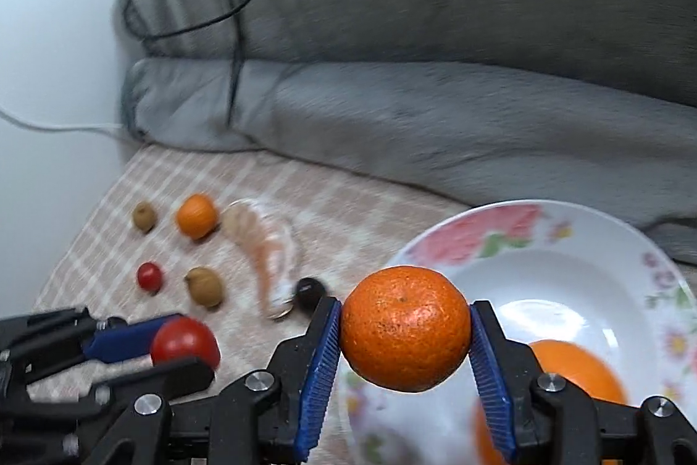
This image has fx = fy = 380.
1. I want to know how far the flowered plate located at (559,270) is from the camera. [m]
0.194
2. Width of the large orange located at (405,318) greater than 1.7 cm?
Yes.
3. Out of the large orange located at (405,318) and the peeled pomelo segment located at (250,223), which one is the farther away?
peeled pomelo segment
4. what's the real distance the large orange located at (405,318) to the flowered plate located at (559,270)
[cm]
12.5
